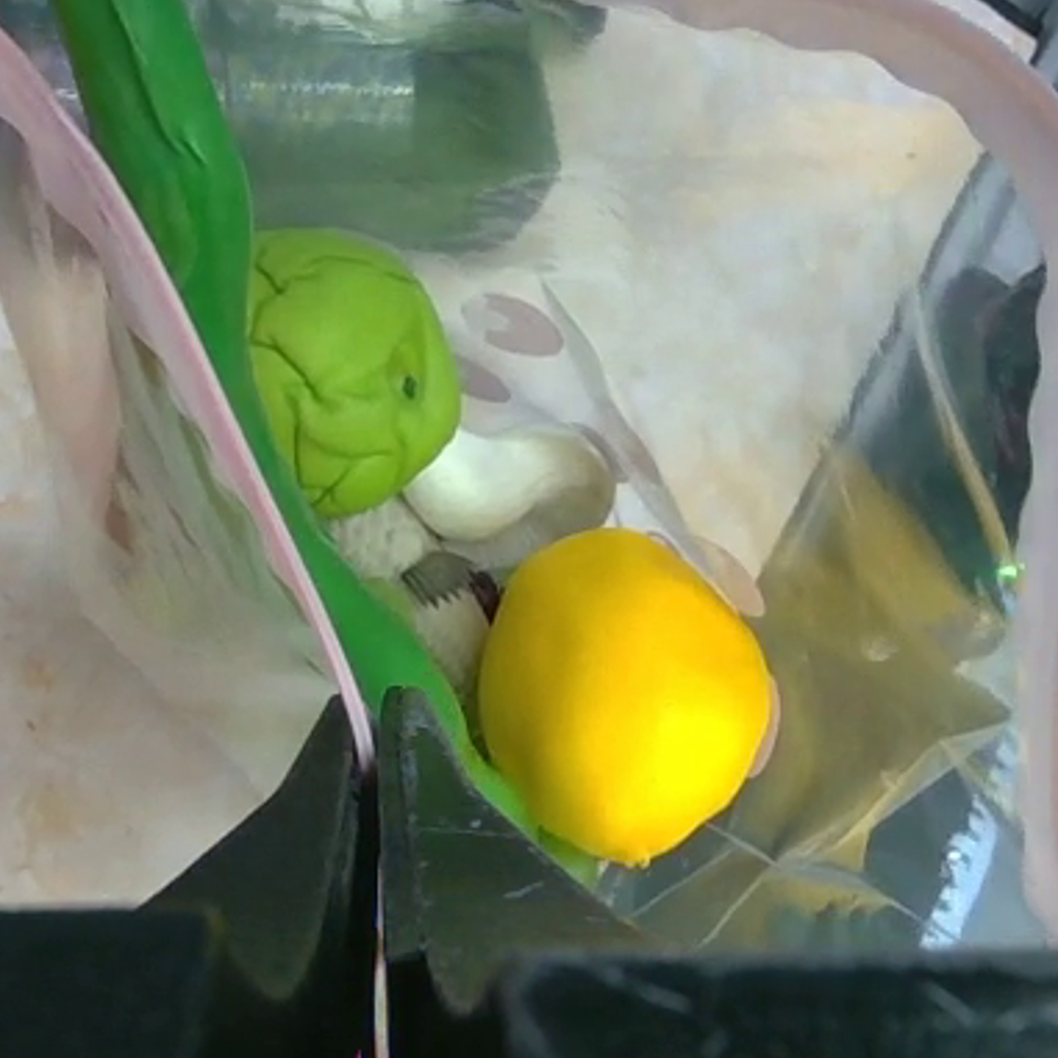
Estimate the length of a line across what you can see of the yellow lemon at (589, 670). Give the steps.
Physical size ~ 7.1 cm
Opposite edges: (509, 590), (725, 806)
Size in the image = sqrt((725 - 509)**2 + (806 - 590)**2) = 305 px
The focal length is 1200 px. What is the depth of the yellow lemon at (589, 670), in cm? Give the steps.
Distance from the camera = focal length * physical size / size in the image = 1200 * 7.1 / 305 = 27.9 cm
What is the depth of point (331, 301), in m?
0.260
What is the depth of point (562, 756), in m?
0.276
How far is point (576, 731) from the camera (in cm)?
27.5
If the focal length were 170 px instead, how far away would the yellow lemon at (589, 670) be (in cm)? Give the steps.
Distance from the camera = focal length * physical size / size in the image = 170 * 7.1 / 305 = 4.0 cm
